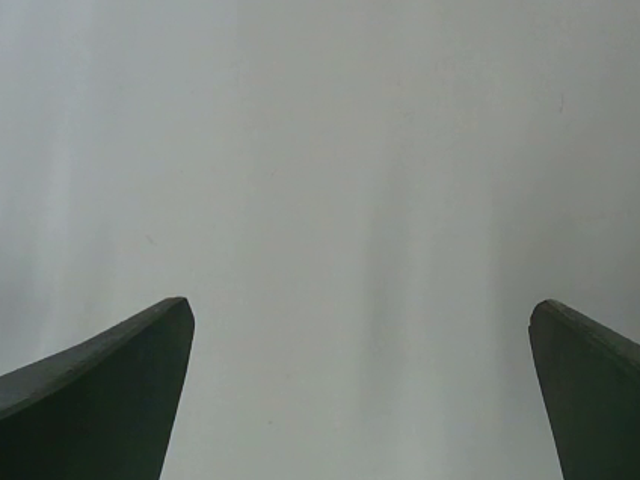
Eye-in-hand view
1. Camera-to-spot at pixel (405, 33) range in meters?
0.337 m
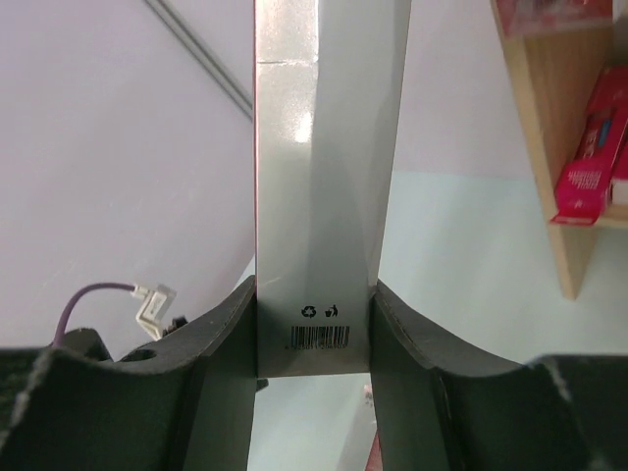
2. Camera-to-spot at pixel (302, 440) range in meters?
0.621 m
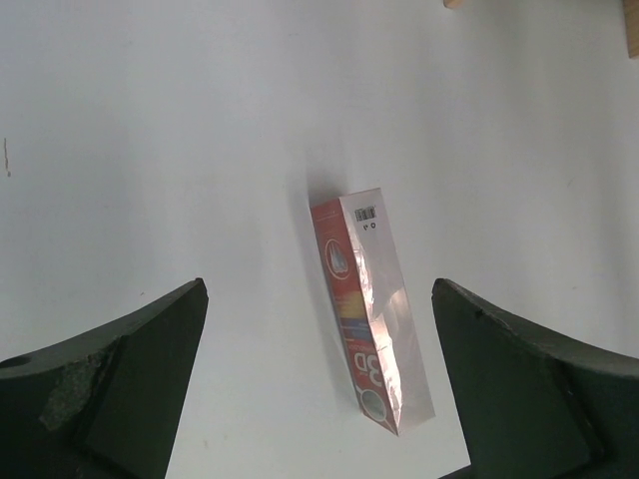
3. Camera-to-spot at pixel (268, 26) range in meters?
0.340 m
